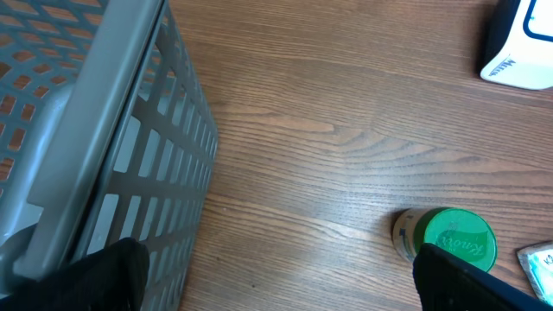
> Once the photo is flipped top to bottom, which side of the frame holds the grey plastic lattice basket at [108, 136], right or left?
Left
> Suppose the picture is rotated 180 degrees. Which side of the gripper would the green packet at [534, 255] then be on, left or right?
Left
> If the camera swivels sideways, in which direction, left or right, is the green packet at [534, 255] lost before it is ever centred?
Left
